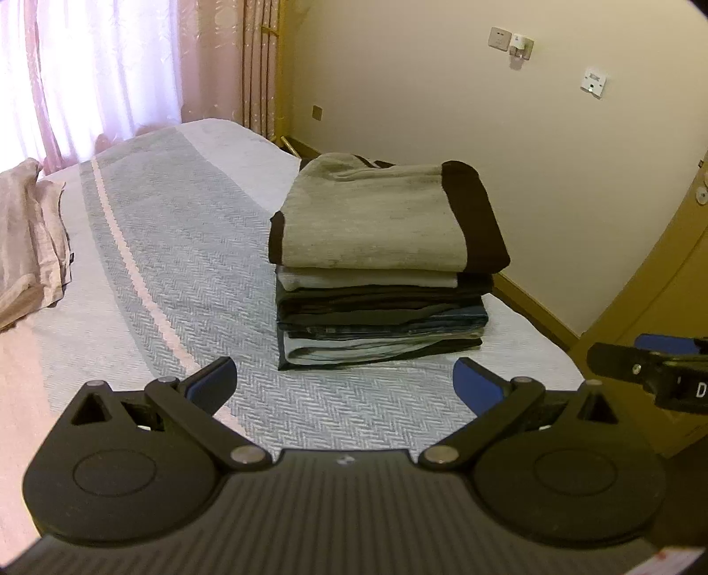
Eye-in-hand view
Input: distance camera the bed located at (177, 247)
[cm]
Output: roughly 59.7 centimetres
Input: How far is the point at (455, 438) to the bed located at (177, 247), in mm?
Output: roughly 653 millimetres
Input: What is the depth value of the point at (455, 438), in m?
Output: roughly 0.069 metres
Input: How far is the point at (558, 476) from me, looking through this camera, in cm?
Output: roughly 4.9 centimetres
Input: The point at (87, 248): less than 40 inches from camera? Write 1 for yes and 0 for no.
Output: 1
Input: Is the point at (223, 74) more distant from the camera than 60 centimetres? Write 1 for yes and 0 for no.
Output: 1
